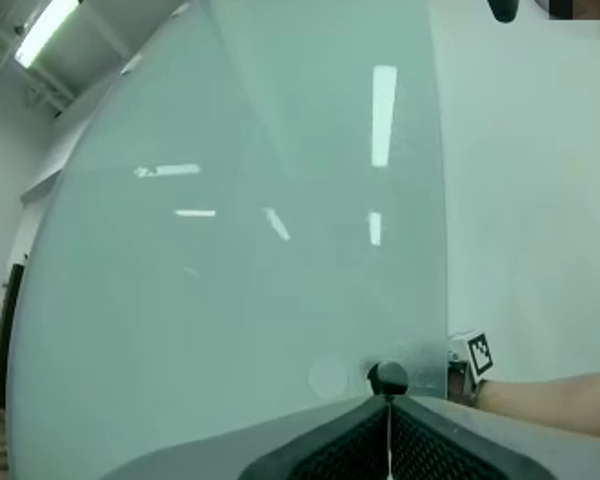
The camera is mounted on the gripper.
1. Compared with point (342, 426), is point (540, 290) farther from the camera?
Yes.
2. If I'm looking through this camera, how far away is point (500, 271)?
41.4cm.
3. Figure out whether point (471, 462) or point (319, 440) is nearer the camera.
Point (471, 462).
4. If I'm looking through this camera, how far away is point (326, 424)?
8.3cm.
